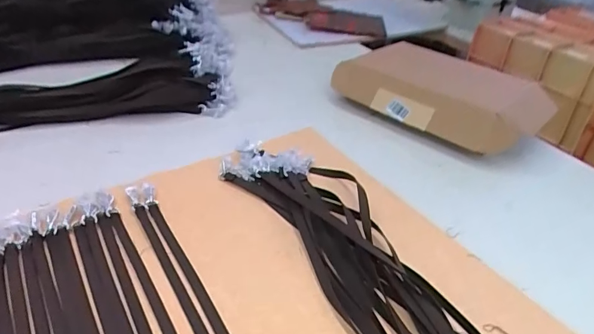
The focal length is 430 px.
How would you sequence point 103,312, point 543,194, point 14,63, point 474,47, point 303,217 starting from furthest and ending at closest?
point 474,47 → point 14,63 → point 543,194 → point 303,217 → point 103,312

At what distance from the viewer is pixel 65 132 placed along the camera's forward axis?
36.21 inches

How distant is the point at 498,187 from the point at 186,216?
0.62 m

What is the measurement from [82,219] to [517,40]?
1.26 metres

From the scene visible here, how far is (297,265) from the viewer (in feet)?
2.05

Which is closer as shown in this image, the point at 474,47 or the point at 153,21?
the point at 153,21

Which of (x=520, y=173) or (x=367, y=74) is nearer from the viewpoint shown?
(x=520, y=173)

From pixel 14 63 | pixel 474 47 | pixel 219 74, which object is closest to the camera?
pixel 219 74

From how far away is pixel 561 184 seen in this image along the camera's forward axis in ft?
2.70

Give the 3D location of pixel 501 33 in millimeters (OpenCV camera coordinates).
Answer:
(619, -405, 1324)

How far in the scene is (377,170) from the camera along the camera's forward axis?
3.450 ft

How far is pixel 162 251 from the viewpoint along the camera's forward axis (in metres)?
0.64

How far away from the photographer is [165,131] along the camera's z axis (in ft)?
3.31

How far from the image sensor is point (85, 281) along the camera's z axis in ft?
1.94

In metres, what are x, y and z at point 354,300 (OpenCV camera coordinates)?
(0.080, 0.186, 0.610)

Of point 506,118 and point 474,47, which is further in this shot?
point 474,47

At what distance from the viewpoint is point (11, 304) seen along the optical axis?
0.56m

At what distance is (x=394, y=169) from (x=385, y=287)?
45.9 centimetres

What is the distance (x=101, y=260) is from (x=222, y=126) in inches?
18.91

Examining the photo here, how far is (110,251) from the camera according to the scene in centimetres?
62.9

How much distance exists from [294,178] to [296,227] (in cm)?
10.6

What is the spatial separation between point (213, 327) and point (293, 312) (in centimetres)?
10.4

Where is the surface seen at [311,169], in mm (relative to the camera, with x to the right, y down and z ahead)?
(27, 5, 834)
